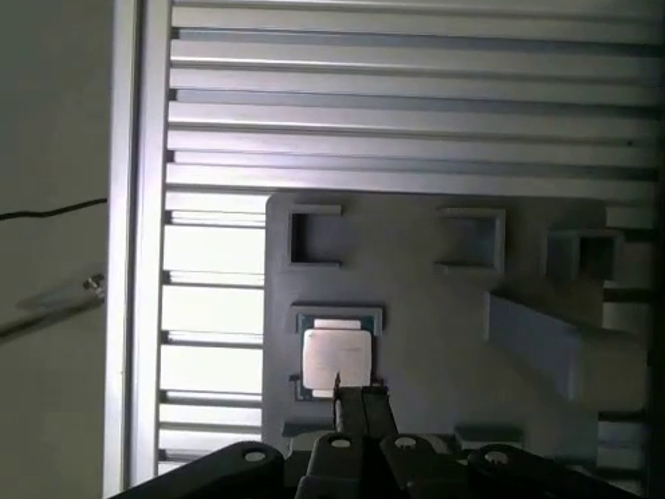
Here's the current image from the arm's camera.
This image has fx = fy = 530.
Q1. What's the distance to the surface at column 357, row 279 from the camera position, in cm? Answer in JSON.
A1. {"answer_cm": 34.0}

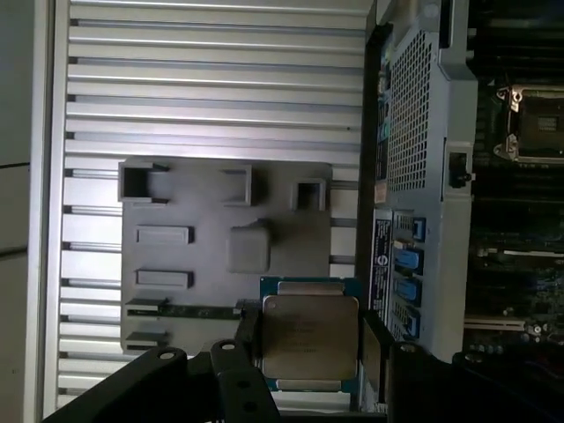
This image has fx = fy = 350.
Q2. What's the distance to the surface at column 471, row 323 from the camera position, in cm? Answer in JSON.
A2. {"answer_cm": 33.5}

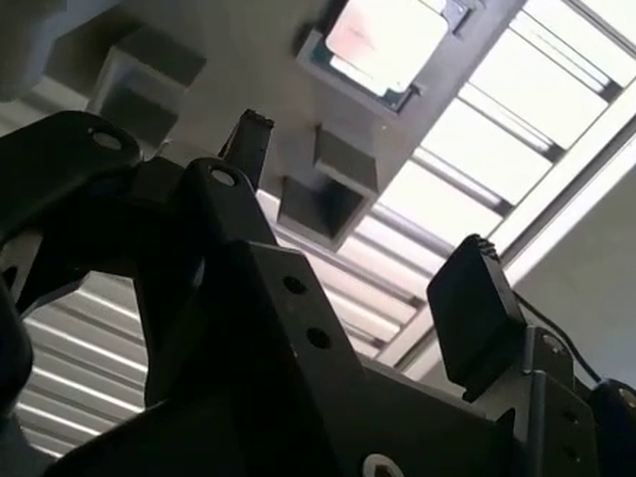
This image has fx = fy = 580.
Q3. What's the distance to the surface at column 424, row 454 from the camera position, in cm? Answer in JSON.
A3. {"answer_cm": 6.9}

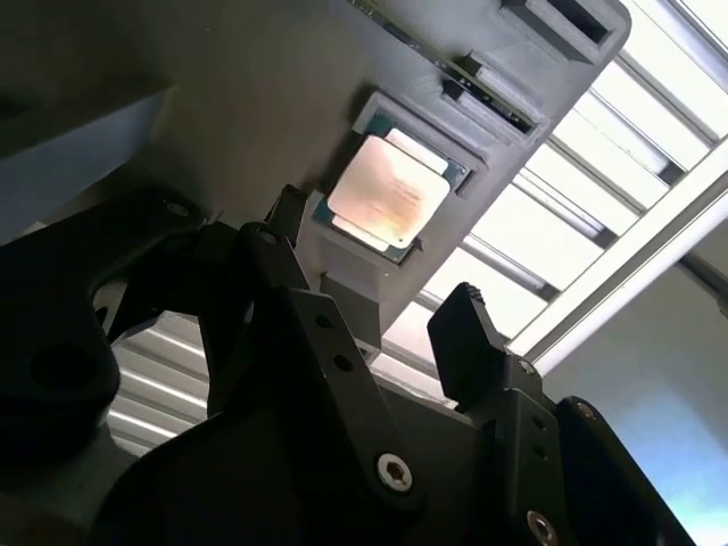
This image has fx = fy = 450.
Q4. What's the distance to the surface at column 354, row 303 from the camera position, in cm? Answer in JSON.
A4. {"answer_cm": 22.3}

